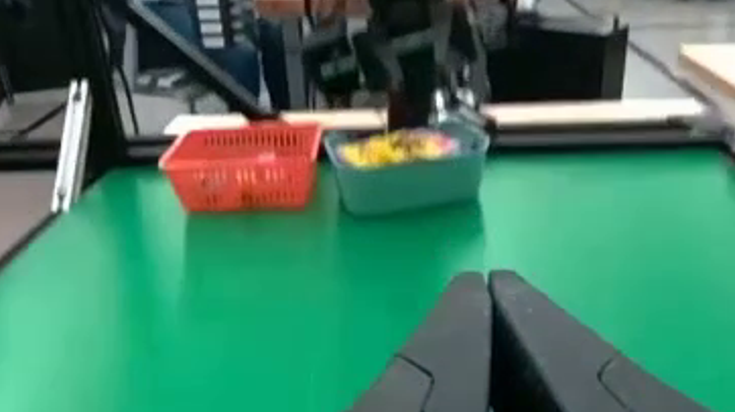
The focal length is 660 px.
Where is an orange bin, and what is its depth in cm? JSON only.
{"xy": [240, 169], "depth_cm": 69.7}
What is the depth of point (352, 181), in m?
0.66
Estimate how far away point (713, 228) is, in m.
0.62
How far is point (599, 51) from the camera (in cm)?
308.6
